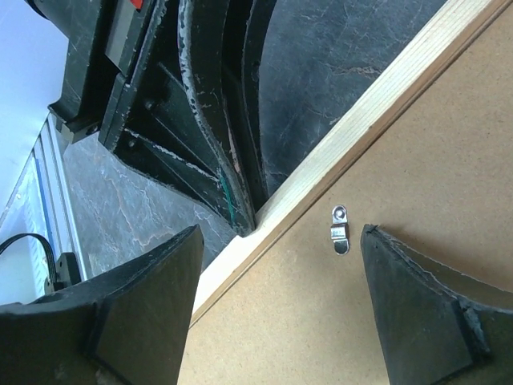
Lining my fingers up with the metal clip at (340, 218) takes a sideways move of 3 cm to the right.
